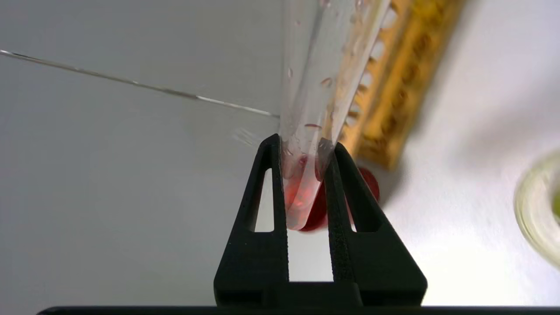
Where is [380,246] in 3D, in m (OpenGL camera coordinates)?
(0.028, -0.025, -0.076)

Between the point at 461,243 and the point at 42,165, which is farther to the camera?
the point at 42,165

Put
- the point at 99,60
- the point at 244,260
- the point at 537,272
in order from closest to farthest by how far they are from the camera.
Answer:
the point at 244,260, the point at 537,272, the point at 99,60

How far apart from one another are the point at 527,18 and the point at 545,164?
0.414 feet

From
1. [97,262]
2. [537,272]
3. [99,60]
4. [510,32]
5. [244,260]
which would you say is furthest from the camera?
[97,262]

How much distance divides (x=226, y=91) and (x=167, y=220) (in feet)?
0.733

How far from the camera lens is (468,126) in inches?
10.44

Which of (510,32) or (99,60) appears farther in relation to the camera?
(99,60)

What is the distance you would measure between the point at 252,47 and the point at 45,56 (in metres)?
0.249

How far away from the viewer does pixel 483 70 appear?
260mm

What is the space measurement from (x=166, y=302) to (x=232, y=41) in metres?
0.460

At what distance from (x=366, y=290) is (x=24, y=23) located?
1.284 feet

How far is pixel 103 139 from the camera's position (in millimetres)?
359

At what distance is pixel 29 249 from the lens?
1.167 ft

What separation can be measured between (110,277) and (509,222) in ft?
1.662

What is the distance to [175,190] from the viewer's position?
0.436 m

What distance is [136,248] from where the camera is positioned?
435mm

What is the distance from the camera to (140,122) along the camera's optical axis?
0.375 meters

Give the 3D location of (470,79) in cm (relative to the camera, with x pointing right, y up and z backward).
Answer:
(18.5, 7.2, -26.8)

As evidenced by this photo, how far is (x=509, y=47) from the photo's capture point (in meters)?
0.247

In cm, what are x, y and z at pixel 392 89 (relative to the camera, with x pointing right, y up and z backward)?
(13.1, 7.4, -31.8)

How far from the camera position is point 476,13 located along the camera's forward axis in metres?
0.270

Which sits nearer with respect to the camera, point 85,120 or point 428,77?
point 428,77
